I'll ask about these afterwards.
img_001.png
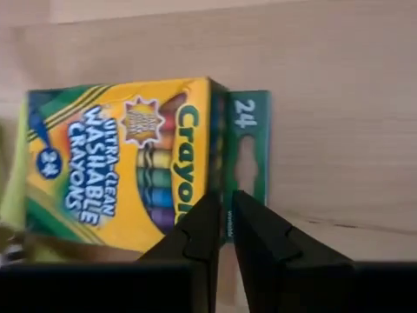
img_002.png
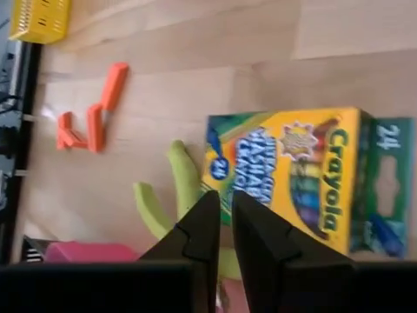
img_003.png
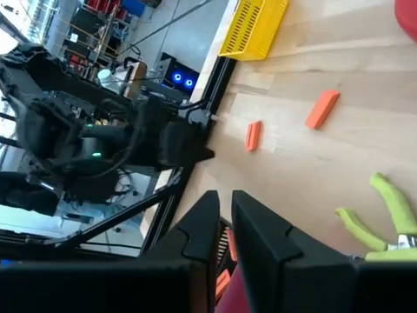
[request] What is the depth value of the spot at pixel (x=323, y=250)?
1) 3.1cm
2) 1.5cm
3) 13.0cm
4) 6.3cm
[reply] 4
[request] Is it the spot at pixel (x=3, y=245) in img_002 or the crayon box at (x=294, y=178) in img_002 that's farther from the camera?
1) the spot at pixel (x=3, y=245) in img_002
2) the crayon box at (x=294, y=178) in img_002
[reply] 1
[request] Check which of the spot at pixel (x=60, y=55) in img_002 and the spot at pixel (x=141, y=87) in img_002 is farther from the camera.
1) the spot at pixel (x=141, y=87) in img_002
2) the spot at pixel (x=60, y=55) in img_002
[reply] 2
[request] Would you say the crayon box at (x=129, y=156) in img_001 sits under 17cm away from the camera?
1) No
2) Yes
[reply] 2
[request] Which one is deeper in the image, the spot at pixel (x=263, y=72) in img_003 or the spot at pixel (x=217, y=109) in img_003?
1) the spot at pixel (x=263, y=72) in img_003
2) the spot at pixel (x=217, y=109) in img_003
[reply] 2
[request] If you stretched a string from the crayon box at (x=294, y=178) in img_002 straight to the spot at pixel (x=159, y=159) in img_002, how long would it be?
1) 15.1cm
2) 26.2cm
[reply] 1
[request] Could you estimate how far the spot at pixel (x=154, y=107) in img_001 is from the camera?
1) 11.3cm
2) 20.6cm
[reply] 1
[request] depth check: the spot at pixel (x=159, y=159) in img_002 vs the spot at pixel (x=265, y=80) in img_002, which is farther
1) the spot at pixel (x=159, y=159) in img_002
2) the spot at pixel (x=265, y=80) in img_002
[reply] 1
